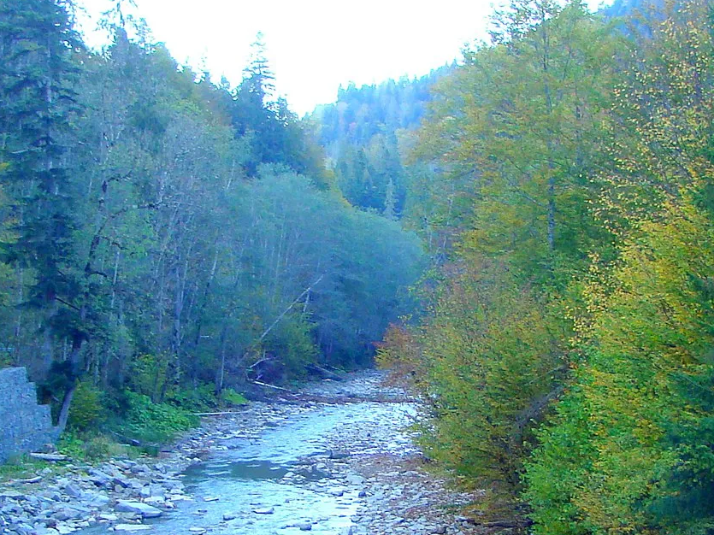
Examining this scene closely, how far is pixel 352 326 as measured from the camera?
49.1 m

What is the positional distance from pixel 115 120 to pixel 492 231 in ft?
40.2

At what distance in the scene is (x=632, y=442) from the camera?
32.6 feet

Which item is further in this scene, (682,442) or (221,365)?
(221,365)

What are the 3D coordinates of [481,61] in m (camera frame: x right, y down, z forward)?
(3.07, -4.92, 24.42)

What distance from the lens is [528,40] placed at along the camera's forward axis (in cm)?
2315

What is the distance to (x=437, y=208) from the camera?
34.3 metres

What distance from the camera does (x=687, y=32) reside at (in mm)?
17819

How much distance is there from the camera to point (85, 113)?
28.4m

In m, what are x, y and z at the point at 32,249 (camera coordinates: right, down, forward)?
(-8.00, -0.36, 25.13)

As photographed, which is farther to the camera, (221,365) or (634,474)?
(221,365)

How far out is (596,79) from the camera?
72.8ft

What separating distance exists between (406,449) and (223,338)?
39.1ft

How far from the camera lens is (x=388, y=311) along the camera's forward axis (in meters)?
50.1

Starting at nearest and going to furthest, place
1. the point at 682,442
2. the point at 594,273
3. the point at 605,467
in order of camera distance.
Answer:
1. the point at 682,442
2. the point at 605,467
3. the point at 594,273

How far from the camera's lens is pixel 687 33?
1791 centimetres

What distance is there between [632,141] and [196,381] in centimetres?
2246

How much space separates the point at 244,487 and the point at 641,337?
14069 millimetres

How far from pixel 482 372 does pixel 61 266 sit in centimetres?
1265

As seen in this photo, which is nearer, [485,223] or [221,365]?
[485,223]

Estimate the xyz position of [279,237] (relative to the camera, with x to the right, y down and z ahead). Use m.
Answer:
(-3.23, -1.18, 42.34)

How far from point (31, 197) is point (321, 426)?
13.2 meters

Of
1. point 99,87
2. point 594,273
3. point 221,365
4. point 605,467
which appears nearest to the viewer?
point 605,467
